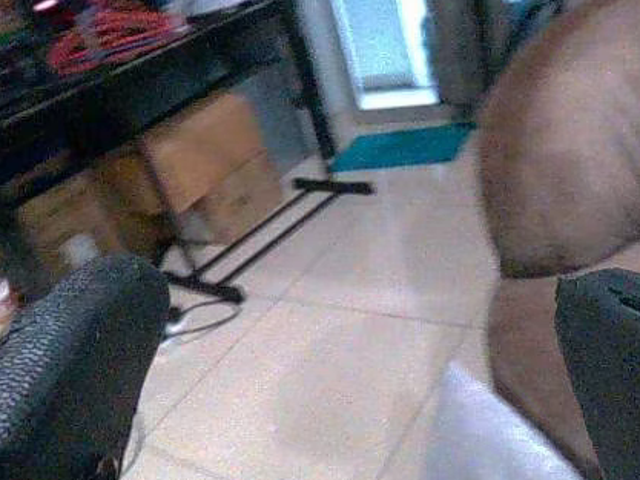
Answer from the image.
distance from camera to the spot at (x=375, y=473)? Answer in centimeters.
Answer:
112.1
What's the z-distance of the spot at (x=639, y=424) from the camera? Answer in centimeters.
Answer:
8.0
I need to know: is the spot at (x=622, y=241) nearer the camera than the spot at (x=19, y=378) is? (Y/N)
Answer:
N
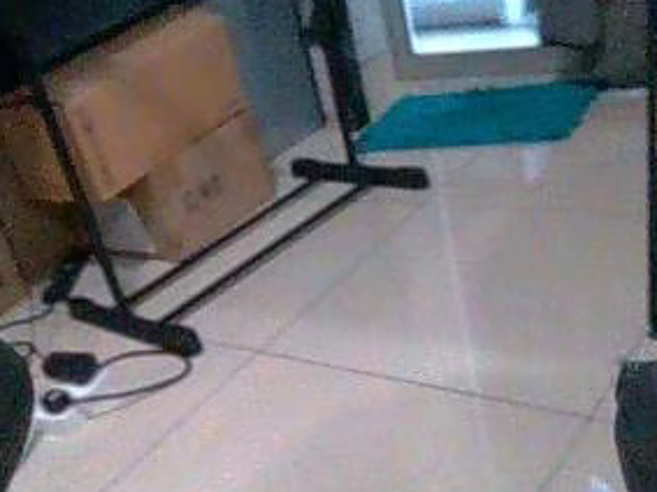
distance from camera to the spot at (x=493, y=400)? Answer in centimeters.
Answer:
127.0
What's the z-distance of the spot at (x=653, y=444) from the camera? Answer in centimeters.
Answer:
9.6
I need to know: is the spot at (x=121, y=360) nearer the camera than the spot at (x=154, y=442) is? (Y/N)
Answer:
N
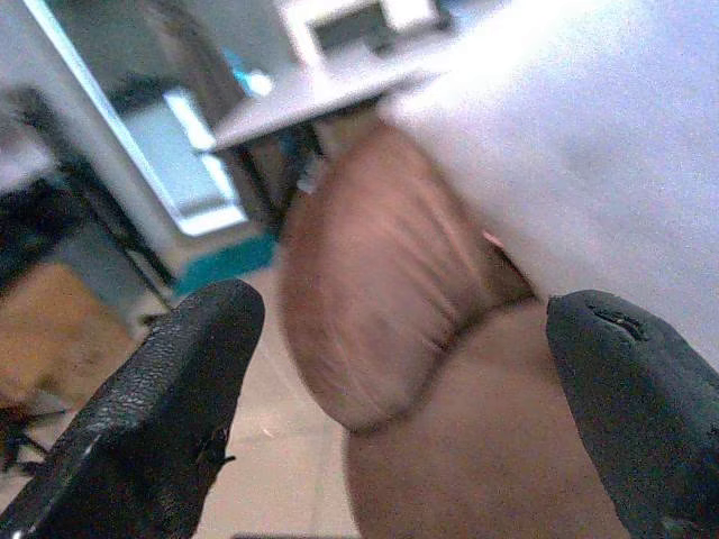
distance from camera to the spot at (x=275, y=111)? Answer in centimeters.
Answer:
95.7
What's the z-distance of the spot at (x=370, y=226) from the camera? Answer in centimeters.
Answer:
62.4
I need to know: is the spot at (x=651, y=370) nearer the camera than the spot at (x=431, y=272) is? (Y/N)
Answer:
Y
